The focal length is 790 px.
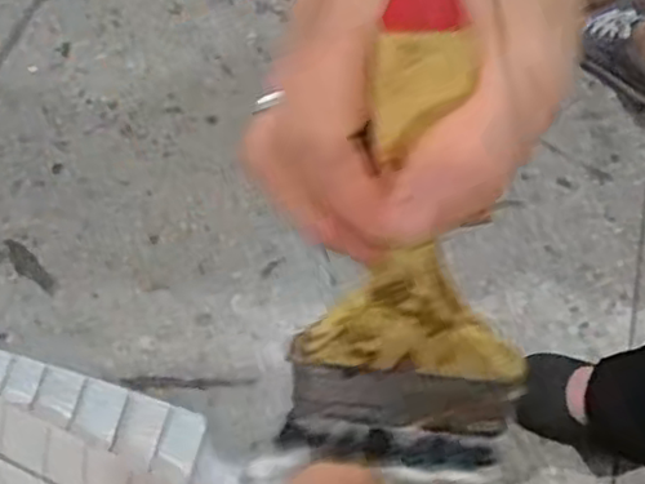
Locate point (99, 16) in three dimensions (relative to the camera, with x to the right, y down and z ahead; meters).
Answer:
(-0.377, -0.382, 1.279)

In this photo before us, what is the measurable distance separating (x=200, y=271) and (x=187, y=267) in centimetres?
1.9

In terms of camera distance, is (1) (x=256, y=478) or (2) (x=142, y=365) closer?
(1) (x=256, y=478)

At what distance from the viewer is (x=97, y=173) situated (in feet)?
3.720

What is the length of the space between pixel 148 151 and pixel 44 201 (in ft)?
0.559

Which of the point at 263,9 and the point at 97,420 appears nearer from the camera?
the point at 97,420

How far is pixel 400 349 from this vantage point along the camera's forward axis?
0.249m

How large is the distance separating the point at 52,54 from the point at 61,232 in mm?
330

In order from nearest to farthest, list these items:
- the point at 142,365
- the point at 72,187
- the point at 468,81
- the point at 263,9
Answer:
1. the point at 468,81
2. the point at 142,365
3. the point at 72,187
4. the point at 263,9

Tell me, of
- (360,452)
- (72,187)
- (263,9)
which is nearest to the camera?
(360,452)

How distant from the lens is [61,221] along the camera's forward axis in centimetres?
110.2

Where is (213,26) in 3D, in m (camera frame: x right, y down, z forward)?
(-0.183, -0.362, 1.287)

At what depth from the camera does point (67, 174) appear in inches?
44.40

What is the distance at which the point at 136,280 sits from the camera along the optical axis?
107.3 centimetres

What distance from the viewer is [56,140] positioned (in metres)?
1.158

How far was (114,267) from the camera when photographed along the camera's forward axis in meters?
1.080

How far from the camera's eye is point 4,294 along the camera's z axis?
3.443 ft

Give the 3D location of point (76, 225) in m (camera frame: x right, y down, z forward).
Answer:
(-0.351, -0.023, 1.101)

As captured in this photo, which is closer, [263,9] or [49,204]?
[49,204]

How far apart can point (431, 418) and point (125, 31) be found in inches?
44.89

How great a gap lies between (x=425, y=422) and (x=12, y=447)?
129mm

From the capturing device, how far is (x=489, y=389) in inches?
10.10

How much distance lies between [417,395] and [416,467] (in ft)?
0.105
